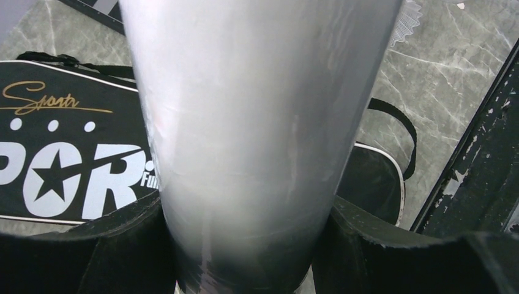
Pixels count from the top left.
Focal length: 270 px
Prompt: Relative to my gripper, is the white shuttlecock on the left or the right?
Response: right

